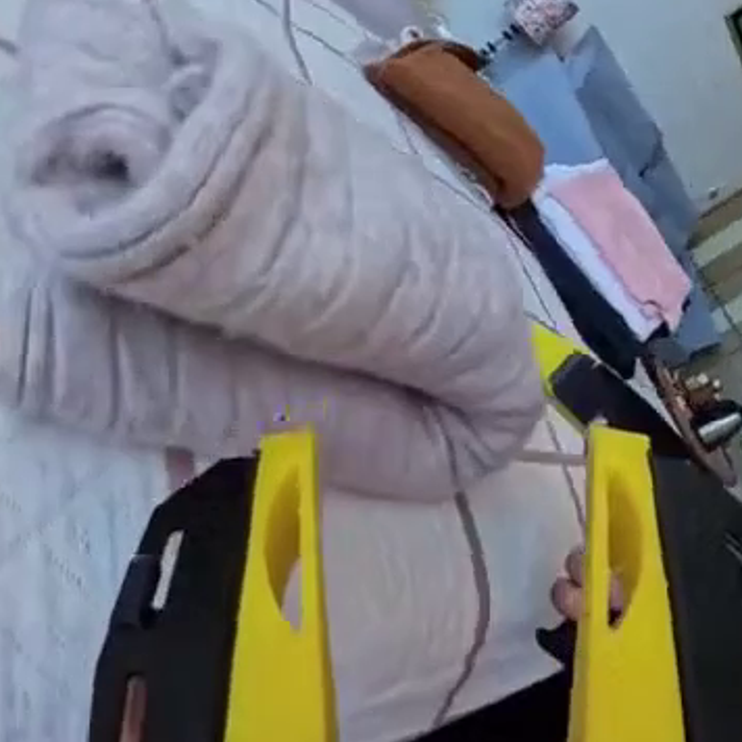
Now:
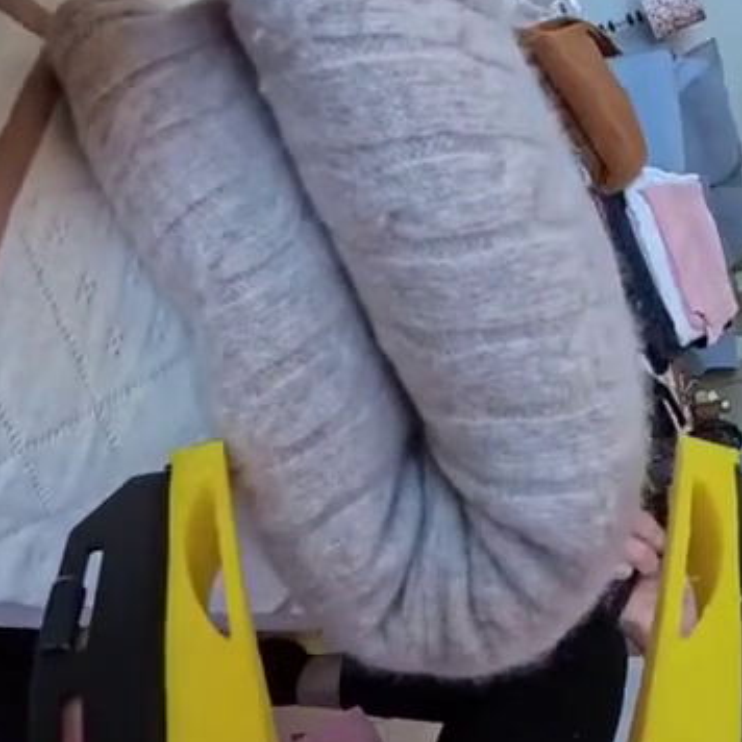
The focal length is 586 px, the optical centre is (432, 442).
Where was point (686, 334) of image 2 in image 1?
[642, 325]
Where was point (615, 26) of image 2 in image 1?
[495, 45]
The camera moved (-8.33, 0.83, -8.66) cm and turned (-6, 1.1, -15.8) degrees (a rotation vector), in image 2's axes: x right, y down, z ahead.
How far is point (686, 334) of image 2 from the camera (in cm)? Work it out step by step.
Match in image 1: (642, 325)
Lens distortion: too large to triangulate
Estimated depth ≈ 97.0 cm
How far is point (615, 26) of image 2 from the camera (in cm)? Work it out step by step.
Match in image 1: (495, 45)
Lens distortion: too large to triangulate
Estimated depth ≈ 224.0 cm
